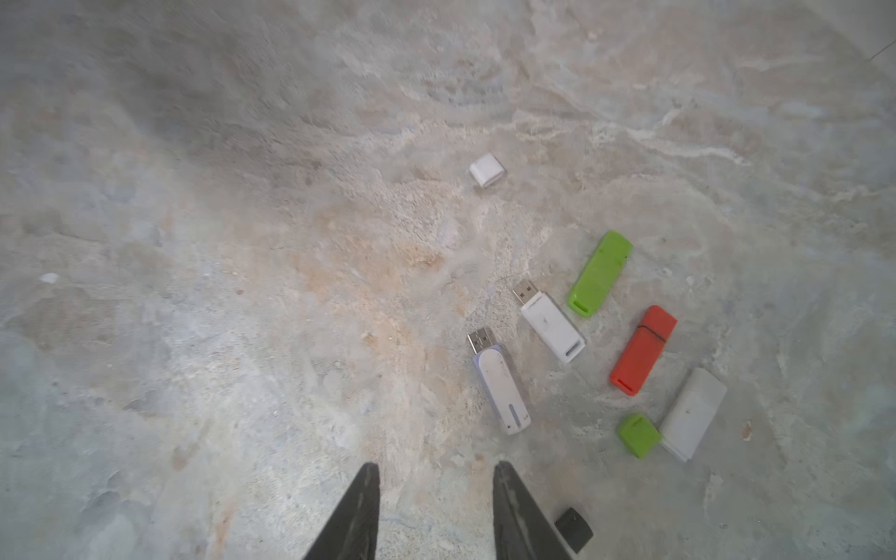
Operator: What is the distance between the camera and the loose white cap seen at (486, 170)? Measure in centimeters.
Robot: ~22.1cm
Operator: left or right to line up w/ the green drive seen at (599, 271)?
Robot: right
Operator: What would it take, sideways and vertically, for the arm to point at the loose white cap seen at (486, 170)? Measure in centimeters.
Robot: right 3.4cm, up 6.3cm
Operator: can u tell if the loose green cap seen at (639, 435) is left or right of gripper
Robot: right
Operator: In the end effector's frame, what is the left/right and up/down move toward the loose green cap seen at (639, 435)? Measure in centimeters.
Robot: right 12.2cm, down 6.7cm
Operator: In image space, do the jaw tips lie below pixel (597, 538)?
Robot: no
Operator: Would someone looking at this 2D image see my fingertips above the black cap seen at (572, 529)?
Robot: yes
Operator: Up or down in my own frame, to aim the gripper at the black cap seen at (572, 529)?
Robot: down
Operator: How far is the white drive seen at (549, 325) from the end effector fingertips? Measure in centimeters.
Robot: ~13.2cm
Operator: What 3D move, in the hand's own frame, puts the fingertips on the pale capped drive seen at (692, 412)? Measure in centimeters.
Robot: right 16.2cm, down 6.2cm, forward 8.6cm
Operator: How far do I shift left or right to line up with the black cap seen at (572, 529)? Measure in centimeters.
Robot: right 7.8cm
